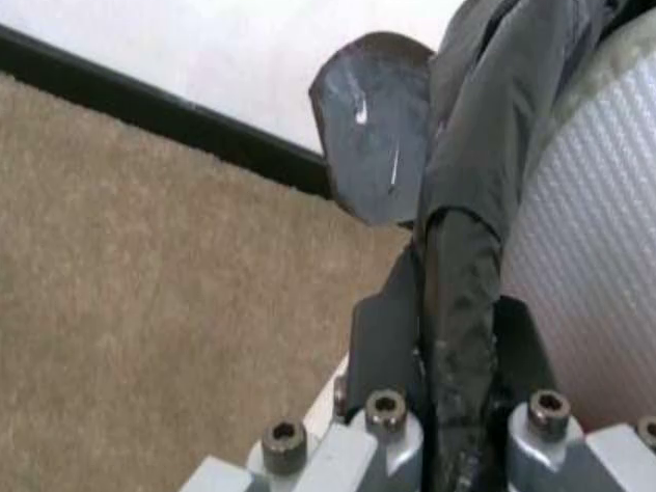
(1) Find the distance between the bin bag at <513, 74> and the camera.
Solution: That's 114 mm.
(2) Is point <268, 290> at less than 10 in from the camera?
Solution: Nope.
